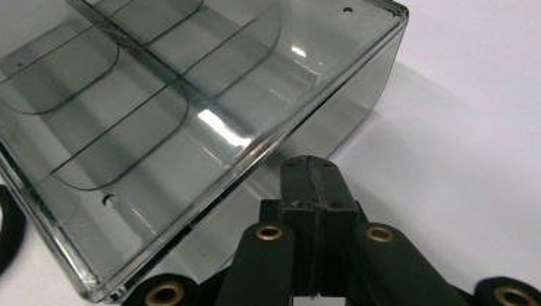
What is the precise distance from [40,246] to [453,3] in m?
0.235

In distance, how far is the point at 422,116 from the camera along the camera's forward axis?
0.466 ft

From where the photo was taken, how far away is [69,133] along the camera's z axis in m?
0.164

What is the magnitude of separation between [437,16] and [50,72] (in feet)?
0.728

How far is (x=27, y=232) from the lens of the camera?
0.132 m

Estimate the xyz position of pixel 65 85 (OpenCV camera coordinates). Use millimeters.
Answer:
(-117, -38, 182)

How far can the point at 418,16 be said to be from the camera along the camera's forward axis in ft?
0.571

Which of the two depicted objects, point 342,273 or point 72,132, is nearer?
point 342,273

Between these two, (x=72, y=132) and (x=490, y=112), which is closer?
(x=490, y=112)

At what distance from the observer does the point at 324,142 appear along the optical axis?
11.5 centimetres

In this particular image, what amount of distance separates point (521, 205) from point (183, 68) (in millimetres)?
170

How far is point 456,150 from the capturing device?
0.132m

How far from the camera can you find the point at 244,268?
6.1 centimetres

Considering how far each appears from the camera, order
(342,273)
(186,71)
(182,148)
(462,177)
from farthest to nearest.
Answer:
(186,71) → (182,148) → (462,177) → (342,273)

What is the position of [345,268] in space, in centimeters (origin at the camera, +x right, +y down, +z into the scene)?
(1.8, 2.7, 7.4)

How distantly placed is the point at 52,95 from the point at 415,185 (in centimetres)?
19.3

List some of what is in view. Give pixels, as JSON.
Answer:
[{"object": "clear box", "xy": [183, 98]}]

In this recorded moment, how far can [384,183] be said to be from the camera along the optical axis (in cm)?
12.8
